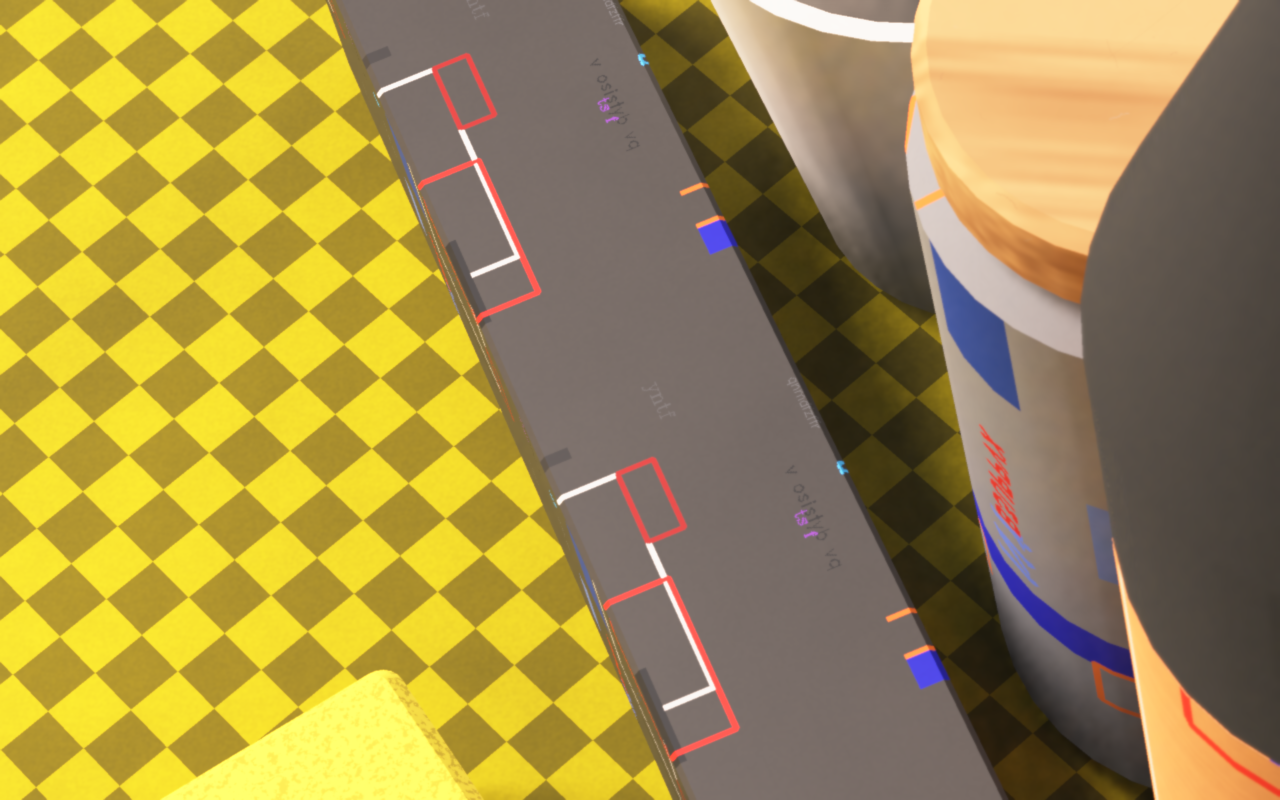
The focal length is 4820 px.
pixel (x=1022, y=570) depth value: 624 mm.
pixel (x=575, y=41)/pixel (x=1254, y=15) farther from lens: Pixel (x=575, y=41).
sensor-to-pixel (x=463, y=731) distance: 680 mm.
